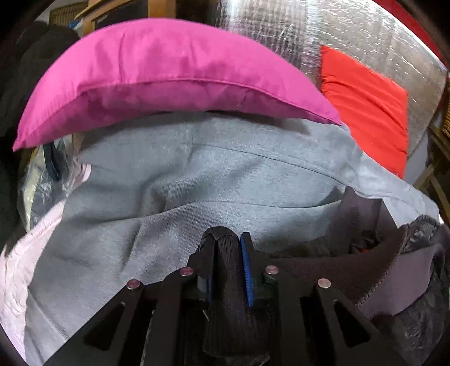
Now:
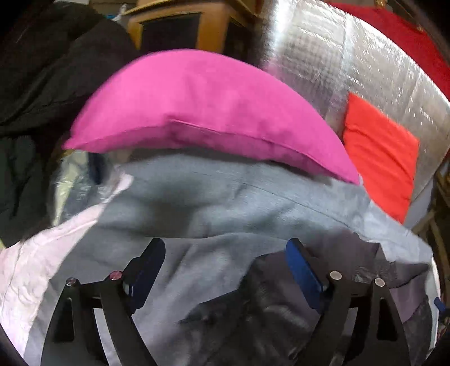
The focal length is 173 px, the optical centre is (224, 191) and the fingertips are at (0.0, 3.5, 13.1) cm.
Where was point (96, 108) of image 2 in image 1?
[32, 104]
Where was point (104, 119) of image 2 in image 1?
[36, 111]
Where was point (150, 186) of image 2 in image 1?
[102, 169]
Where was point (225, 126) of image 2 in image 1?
[140, 75]
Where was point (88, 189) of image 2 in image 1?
[50, 188]
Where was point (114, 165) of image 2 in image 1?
[72, 158]
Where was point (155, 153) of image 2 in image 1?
[102, 135]
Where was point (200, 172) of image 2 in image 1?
[147, 142]
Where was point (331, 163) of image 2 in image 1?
[294, 96]
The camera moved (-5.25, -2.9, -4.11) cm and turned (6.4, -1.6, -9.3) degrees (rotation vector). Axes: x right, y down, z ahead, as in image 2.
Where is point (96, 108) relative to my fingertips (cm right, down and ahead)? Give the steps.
In image 1: (32, 104)
Lens distortion: too large to triangulate
Depth ≈ 13.7 cm
Right of the camera ≈ -14.3 cm
Down from the camera ≈ -9.2 cm
Offset = (right, down, depth) − fingertips = (-14.3, -9.2, 13.7) − (0.0, 3.5, 13.1) = (-14.3, -12.7, 0.6) cm
Is that point where the fingertips would close? no
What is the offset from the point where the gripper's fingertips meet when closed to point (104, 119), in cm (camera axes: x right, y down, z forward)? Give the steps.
In image 1: (36, 111)
Lens distortion: too large to triangulate
Depth ≈ 13.8 cm
Right of the camera ≈ -12.6 cm
Down from the camera ≈ -7.5 cm
Offset = (right, down, depth) − fingertips = (-12.6, -7.5, 13.8) − (0.0, 3.5, 13.1) = (-12.6, -11.0, 0.7) cm
Is that point where the fingertips would close? no
